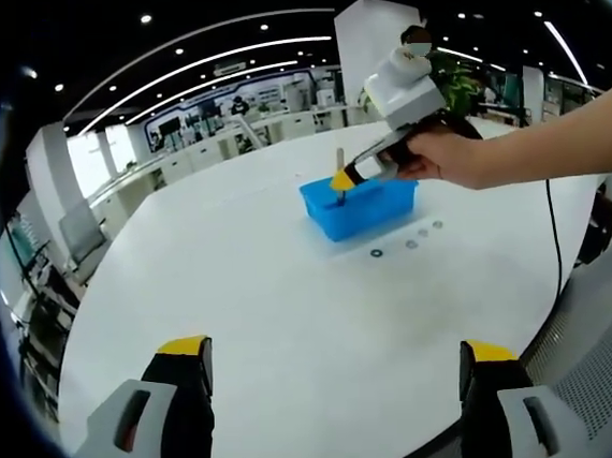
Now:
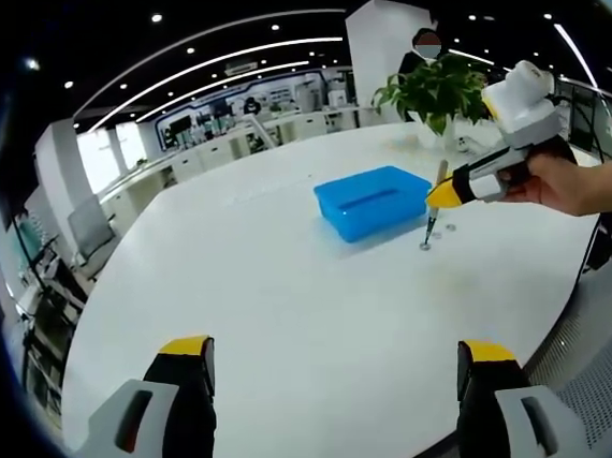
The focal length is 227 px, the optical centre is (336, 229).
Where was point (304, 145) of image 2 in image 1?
[291, 145]
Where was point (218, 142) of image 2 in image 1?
[207, 143]
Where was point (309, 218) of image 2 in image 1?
[297, 218]
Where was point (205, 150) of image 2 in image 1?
[194, 152]
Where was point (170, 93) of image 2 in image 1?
[158, 95]
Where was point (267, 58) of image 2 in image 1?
[256, 58]
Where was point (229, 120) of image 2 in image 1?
[217, 121]
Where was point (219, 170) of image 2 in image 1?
[208, 171]
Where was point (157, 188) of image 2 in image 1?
[147, 190]
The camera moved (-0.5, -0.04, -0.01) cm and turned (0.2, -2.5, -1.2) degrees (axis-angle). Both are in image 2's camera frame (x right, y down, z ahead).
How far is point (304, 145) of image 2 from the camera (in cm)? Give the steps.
In image 1: (291, 145)
Lens distortion: small
With the camera's turn undone = (291, 145) rotated by (-0.2, 2.5, 1.2) degrees = (303, 146)
Disparity in x = 303 - 304 = -1 px, too small to triangulate
Depth by eye ≈ 95.0 cm
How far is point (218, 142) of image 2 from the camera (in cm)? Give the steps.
In image 1: (207, 143)
Lens distortion: too large to triangulate
Depth by eye ≈ 219.4 cm
